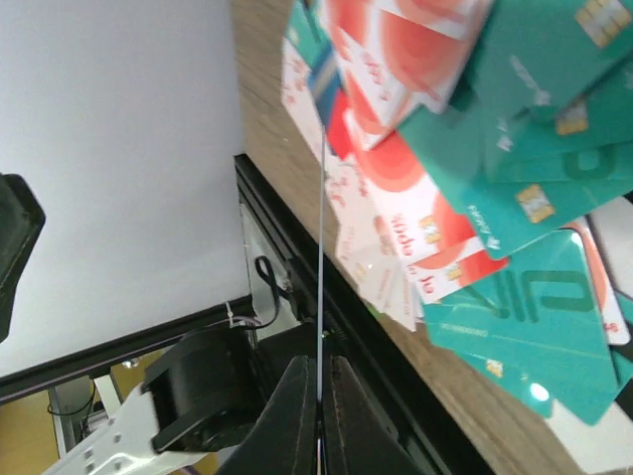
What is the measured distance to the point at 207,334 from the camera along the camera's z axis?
311mm

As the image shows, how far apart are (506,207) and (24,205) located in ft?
0.484

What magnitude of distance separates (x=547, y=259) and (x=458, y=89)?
6.6 centimetres

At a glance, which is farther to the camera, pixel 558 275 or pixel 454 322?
pixel 454 322

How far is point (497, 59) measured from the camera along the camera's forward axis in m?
0.121

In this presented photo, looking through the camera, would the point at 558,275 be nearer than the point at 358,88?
Yes

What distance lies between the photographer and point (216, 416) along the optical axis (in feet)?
0.881

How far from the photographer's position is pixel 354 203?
22.9 centimetres

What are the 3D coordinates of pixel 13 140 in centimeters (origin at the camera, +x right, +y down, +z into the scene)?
(-32.5, -10.4, 41.4)

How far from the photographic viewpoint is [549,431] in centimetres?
15.7

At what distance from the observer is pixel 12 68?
381mm

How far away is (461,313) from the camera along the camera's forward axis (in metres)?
0.173

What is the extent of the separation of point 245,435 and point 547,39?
295mm

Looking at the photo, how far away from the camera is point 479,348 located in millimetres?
171

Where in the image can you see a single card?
(321, 247)

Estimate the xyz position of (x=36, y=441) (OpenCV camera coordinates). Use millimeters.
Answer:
(-509, 371, 702)

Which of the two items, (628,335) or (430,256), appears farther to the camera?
(430,256)

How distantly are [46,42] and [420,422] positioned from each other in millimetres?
473
